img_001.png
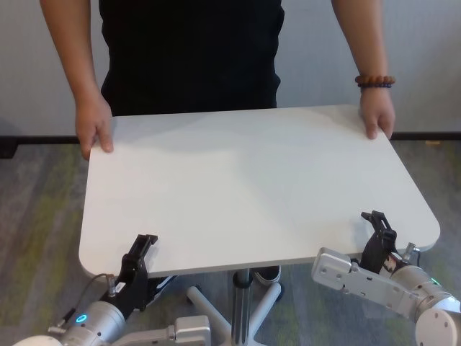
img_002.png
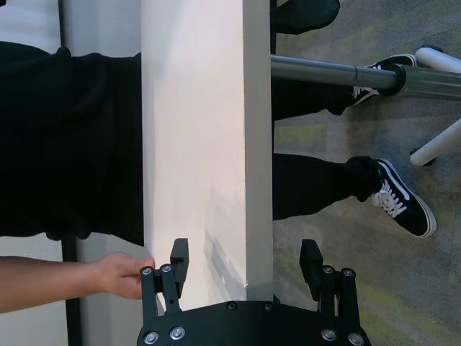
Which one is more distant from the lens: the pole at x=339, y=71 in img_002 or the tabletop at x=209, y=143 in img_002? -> The pole.
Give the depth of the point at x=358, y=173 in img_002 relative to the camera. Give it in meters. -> Around 0.850 m.
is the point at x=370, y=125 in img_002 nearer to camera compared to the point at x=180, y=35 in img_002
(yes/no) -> No.
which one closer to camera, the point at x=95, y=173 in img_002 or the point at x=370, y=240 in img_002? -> The point at x=95, y=173 in img_002.
